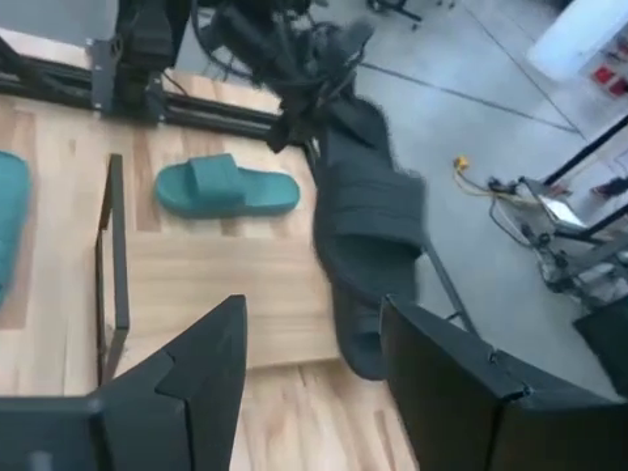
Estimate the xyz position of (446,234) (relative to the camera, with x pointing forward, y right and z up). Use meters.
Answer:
(2.627, 0.787, 0.004)

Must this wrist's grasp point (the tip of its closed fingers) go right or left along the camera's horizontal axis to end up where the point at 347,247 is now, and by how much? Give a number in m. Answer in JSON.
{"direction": "right", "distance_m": 0.027}

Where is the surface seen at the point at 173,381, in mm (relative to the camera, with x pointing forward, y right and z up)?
(61, -21, -22)

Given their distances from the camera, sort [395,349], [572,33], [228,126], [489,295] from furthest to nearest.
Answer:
1. [572,33]
2. [489,295]
3. [228,126]
4. [395,349]

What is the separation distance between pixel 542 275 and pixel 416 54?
255.9 cm

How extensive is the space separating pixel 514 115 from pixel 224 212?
15.047 feet

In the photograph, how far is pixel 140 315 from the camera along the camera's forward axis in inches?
19.04

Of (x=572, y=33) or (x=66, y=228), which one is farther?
(x=572, y=33)

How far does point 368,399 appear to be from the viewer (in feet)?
2.046

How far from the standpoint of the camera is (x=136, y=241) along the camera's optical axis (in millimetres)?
541

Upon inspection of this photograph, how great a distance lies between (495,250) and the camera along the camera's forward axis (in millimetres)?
2773

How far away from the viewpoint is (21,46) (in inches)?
27.71

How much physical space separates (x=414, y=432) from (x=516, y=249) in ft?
10.191

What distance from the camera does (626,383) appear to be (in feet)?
7.961

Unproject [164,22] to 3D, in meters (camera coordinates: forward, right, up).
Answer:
(0.636, -0.232, 0.329)

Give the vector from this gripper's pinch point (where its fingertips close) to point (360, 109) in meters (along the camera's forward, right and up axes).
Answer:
(0.343, 0.047, 0.151)

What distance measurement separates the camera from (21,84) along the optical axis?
2.095ft

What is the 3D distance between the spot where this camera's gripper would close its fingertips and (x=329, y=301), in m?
0.536

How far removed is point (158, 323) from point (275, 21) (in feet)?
1.169

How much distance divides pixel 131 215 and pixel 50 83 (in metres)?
0.269

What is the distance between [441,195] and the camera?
287.8 centimetres

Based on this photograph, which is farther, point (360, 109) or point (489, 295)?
point (489, 295)

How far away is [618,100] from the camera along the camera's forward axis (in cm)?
613.6

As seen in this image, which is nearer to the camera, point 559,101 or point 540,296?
point 540,296

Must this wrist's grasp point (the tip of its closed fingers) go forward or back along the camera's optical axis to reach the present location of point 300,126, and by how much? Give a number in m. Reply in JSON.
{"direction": "forward", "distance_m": 0.362}

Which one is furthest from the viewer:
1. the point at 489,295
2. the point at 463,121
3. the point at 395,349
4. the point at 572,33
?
the point at 572,33

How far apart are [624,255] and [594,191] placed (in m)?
1.105
